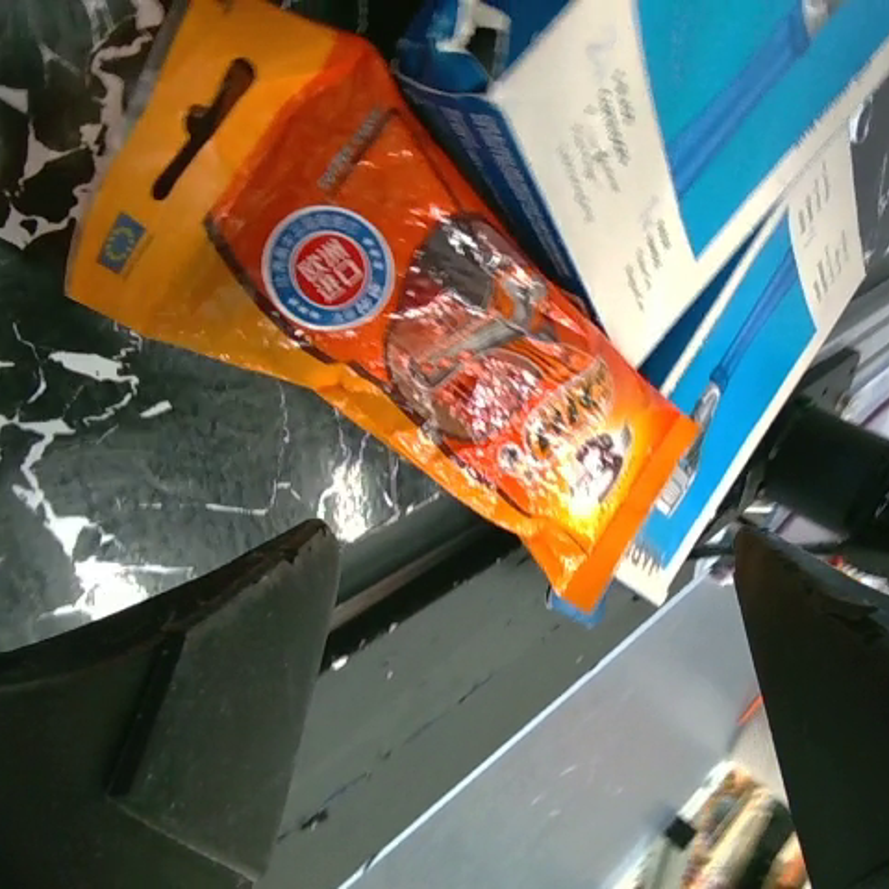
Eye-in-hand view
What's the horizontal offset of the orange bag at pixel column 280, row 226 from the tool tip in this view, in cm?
5.0 to the left
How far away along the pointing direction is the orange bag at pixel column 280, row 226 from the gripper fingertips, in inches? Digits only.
1.6
